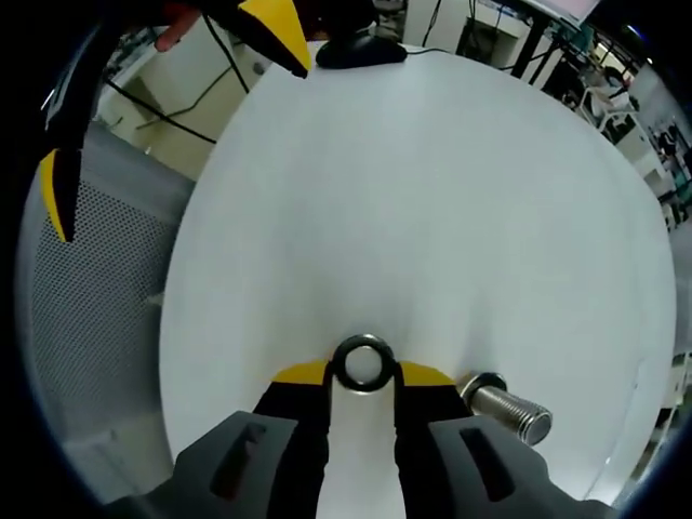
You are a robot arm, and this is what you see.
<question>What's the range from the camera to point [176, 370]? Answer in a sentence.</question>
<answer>It's about 4.6 in away.</answer>
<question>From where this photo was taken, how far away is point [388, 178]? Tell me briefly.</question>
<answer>Looks like 5.8 in.</answer>
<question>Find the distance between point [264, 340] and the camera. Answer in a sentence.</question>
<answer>Point [264, 340] sits about 4.8 in away.</answer>
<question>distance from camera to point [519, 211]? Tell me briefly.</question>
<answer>Depth: 5.6 in.</answer>
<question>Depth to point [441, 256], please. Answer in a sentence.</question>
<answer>It's roughly 5.3 in from the lens.</answer>
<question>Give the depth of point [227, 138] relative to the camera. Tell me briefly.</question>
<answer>6.5 in or so.</answer>
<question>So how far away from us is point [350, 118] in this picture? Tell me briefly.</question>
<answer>Roughly 6.4 in from the viewpoint.</answer>
